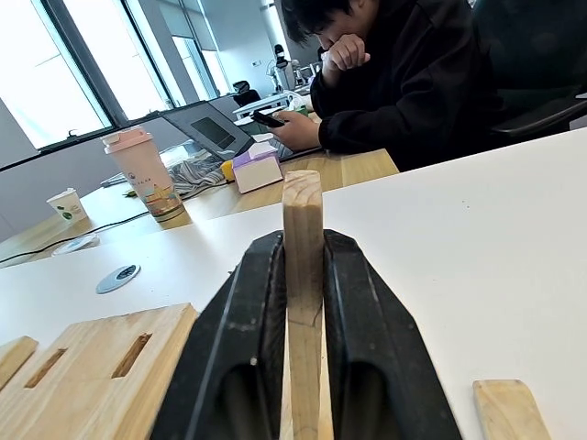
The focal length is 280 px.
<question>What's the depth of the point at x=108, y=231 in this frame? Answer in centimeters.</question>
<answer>Approximately 62.0 cm</answer>
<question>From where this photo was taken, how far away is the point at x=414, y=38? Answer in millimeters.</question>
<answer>Approximately 575 mm</answer>
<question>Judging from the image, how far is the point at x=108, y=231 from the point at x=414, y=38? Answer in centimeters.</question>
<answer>Approximately 77.3 cm</answer>
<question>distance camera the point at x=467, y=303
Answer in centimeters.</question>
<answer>Approximately 19.6 cm</answer>
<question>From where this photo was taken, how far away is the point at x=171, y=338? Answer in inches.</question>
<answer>Approximately 8.7 in</answer>
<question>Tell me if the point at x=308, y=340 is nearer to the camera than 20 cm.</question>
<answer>Yes</answer>
